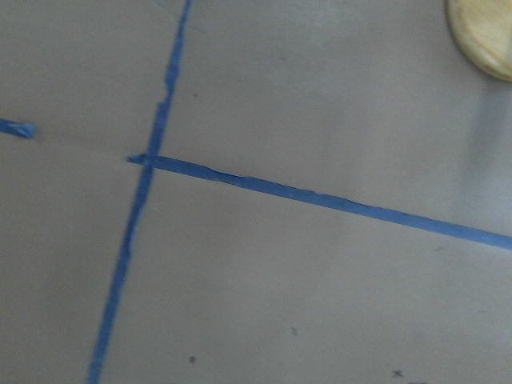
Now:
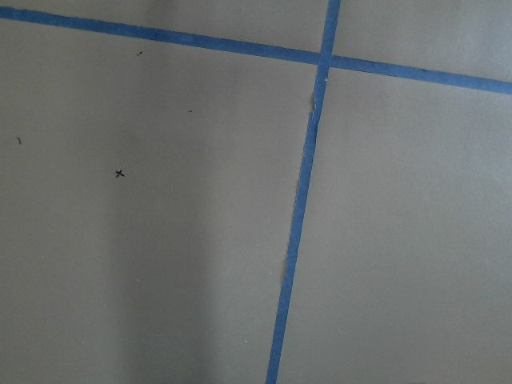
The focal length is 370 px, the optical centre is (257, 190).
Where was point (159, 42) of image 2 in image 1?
[458, 237]
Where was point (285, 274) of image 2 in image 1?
out of view
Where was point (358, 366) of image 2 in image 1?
out of view
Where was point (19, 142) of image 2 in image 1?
[294, 331]
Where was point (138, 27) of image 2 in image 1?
[439, 221]
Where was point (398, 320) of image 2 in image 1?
out of view
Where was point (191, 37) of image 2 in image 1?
[490, 235]
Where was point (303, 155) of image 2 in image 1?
out of view
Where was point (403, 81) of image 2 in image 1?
out of view
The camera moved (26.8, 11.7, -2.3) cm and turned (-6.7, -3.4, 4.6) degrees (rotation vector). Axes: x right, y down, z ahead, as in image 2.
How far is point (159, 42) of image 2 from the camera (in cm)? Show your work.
Same point in image 1: (458, 237)
Lens distortion: small
With the camera's turn undone = (458, 237) rotated by (6.7, 3.4, -4.6) degrees = (488, 177)
Shift in x = 488 − 159 = 329 px
Pixels from centre = 488 − 257 = 231 px
Depth = (focal length × move right − pixels from centre × move ahead) ÷ shift = (370 × 26.8 − 231 × (-2.3)) ÷ 329 = (9916 − (-531.3)) ÷ 329 = 10447.3 ÷ 329 = 31.8 cm
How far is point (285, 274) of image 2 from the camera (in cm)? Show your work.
Same point in image 1: out of view, so can't triangulate
Estimated depth ≈ 34.7 cm
